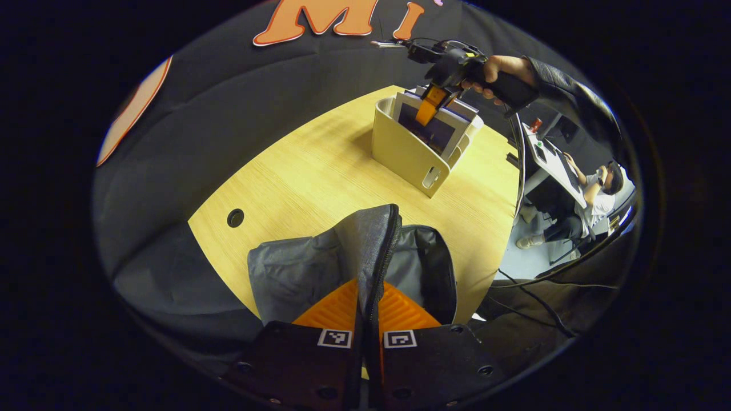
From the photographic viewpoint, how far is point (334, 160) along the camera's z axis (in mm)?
498

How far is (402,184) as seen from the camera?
0.477m

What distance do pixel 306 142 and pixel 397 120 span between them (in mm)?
307

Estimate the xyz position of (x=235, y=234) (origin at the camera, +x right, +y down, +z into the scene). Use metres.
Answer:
(-0.335, 0.071, 0.384)

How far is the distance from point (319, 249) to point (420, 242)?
0.203 m

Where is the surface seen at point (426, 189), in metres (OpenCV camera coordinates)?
(0.161, -0.063, 0.450)

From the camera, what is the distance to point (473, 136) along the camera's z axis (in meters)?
0.478

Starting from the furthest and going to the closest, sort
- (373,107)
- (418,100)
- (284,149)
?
(373,107)
(284,149)
(418,100)

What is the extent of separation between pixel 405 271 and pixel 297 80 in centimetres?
59.7

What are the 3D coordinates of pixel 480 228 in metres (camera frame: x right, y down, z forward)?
(0.319, 0.056, 0.431)

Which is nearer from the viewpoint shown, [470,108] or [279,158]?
[470,108]

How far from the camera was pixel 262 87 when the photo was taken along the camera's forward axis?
11.28 inches

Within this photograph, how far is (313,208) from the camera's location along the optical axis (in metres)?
0.428

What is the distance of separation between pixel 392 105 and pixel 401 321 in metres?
0.483

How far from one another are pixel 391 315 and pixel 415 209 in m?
0.380

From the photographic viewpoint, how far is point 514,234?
1.254 metres

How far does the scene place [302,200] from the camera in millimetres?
436

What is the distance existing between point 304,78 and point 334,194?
392 mm

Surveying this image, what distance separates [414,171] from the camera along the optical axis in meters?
0.429

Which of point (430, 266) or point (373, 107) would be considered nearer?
point (430, 266)

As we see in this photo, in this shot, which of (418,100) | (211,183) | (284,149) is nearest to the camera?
(418,100)

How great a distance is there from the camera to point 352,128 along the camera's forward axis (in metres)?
0.565
